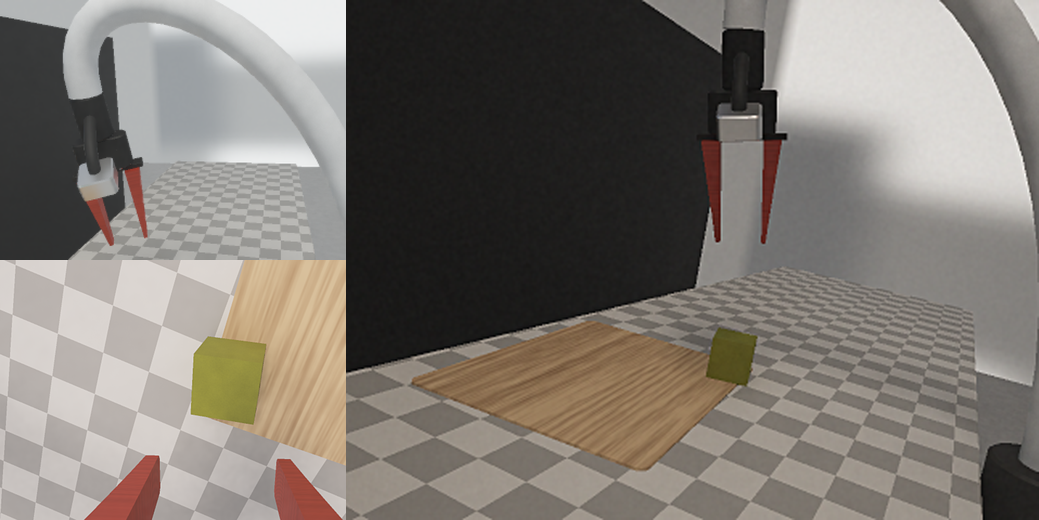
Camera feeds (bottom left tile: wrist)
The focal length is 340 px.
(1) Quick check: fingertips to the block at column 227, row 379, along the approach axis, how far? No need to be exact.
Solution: Roughly 4 in.
